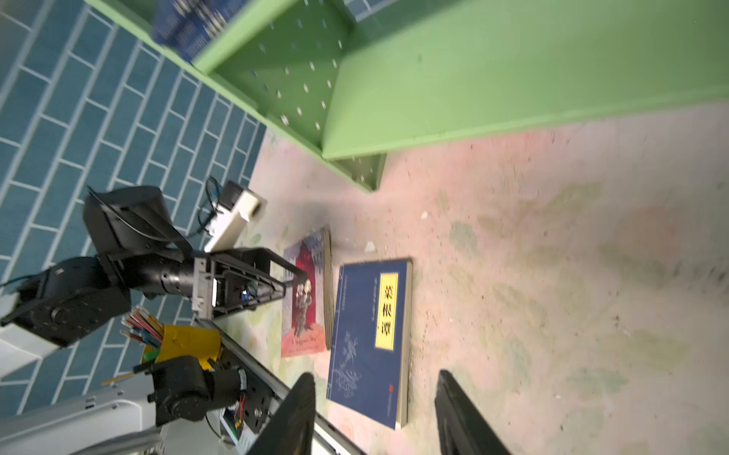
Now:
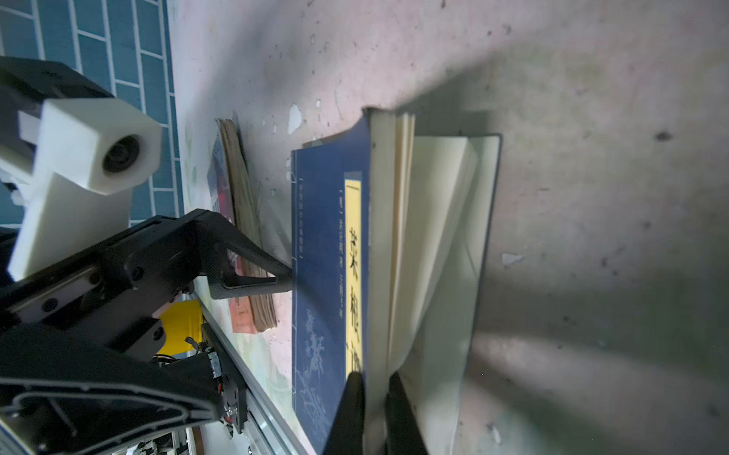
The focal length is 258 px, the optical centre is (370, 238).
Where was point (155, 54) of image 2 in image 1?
[243, 154]
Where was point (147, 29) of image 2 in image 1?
[244, 140]
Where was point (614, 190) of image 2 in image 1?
[473, 304]
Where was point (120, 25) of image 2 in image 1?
[230, 135]
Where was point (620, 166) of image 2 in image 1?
[475, 299]
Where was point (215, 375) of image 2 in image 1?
[242, 388]
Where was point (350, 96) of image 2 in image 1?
[402, 252]
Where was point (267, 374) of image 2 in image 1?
hidden
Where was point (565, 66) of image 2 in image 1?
[466, 273]
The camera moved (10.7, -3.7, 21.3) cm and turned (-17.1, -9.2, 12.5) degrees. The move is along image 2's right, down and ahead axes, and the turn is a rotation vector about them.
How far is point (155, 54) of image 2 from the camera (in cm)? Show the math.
In image 1: (243, 154)
Lens distortion: small, but non-square pixels can throw off triangulation
Depth ~ 52.0 cm
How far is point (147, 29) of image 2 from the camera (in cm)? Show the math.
In image 1: (244, 140)
Lens distortion: small, but non-square pixels can throw off triangulation
Depth ~ 51.0 cm
